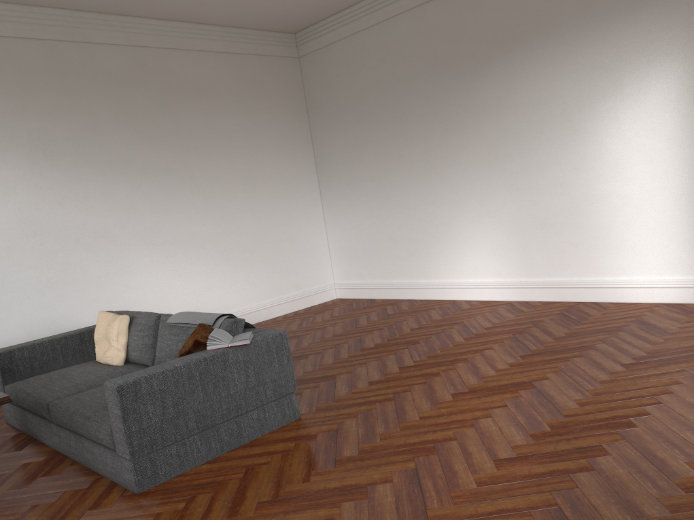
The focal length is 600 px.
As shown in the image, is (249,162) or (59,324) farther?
(249,162)

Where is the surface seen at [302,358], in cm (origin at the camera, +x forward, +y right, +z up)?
(594, -44, -97)

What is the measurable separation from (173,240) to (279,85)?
9.31 feet

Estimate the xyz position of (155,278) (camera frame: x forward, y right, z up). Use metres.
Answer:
(7.29, -2.31, -0.23)

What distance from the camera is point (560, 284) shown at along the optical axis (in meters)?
6.65

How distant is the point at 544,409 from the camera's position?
374 centimetres

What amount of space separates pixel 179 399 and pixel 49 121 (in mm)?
4333

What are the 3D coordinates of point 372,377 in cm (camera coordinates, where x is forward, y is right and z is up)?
(493, 21, -97)

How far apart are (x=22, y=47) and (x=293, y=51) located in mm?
3739

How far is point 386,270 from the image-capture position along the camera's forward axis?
851 centimetres

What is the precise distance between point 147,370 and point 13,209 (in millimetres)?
3697

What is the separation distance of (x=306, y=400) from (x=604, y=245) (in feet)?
11.9

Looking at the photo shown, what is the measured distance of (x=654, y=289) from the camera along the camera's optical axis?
597 centimetres

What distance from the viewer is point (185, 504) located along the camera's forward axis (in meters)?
3.19

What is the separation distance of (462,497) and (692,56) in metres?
4.68

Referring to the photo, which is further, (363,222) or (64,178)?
(363,222)

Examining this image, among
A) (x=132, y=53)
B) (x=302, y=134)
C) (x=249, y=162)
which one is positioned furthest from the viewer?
(x=302, y=134)

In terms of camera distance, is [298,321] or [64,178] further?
[298,321]

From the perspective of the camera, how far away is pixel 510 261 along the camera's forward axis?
708cm

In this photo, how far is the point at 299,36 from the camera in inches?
349

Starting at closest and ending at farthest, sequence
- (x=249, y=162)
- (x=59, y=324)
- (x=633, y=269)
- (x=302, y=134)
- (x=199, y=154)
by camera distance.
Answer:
(x=633, y=269), (x=59, y=324), (x=199, y=154), (x=249, y=162), (x=302, y=134)

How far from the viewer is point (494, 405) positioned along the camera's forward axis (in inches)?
154

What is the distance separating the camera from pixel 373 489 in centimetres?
303
